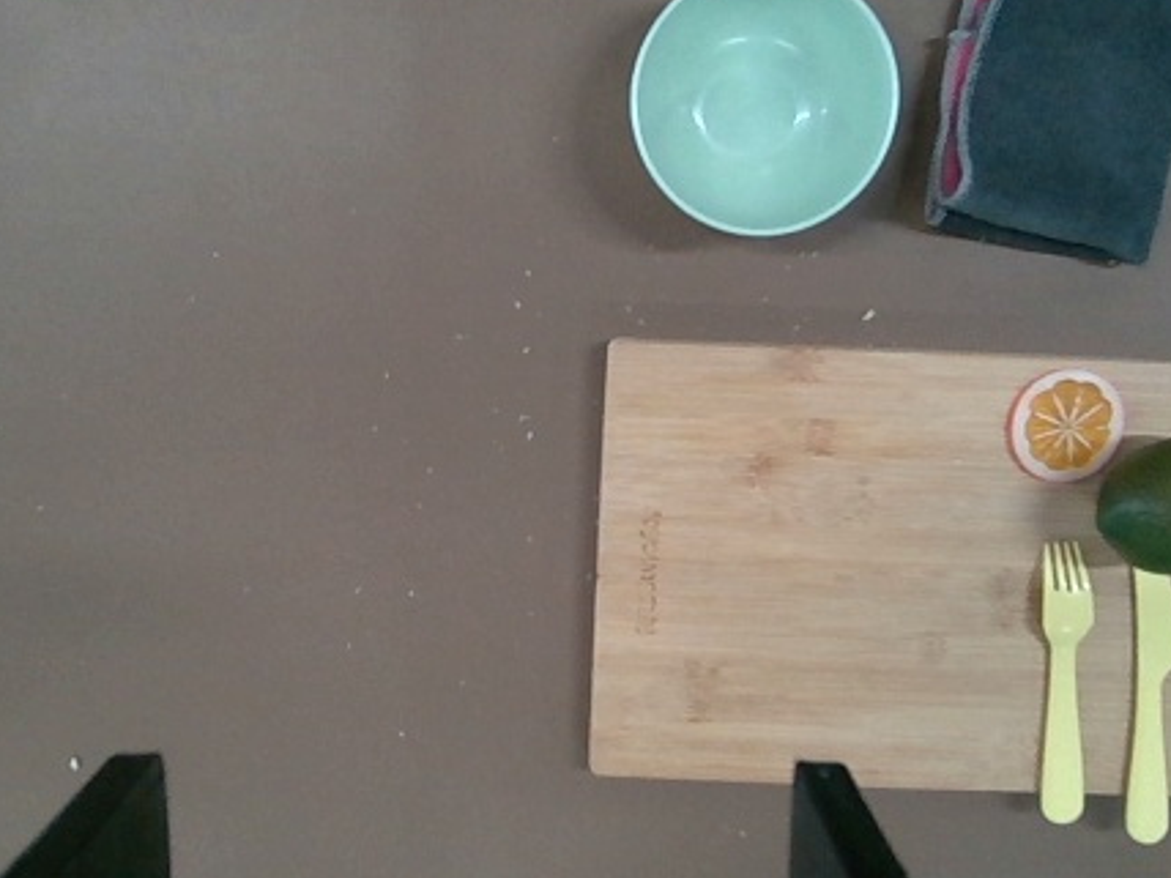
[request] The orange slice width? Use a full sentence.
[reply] The physical width of the orange slice comes out to 5.8cm.
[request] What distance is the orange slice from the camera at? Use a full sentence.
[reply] The z-distance from the camera to the orange slice is 52.6cm.
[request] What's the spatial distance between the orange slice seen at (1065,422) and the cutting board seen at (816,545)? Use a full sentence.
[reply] The estimated distance from the cutting board seen at (816,545) to the orange slice seen at (1065,422) is 13.7cm.
